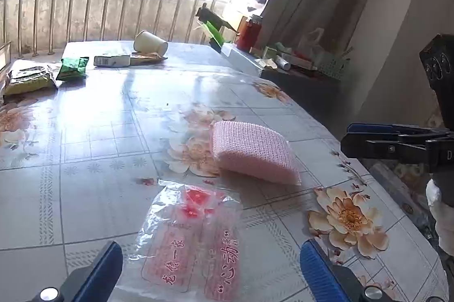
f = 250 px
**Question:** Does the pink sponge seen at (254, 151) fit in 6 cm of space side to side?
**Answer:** Nope.

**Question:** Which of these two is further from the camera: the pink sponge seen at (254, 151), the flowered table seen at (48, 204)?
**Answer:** pink sponge

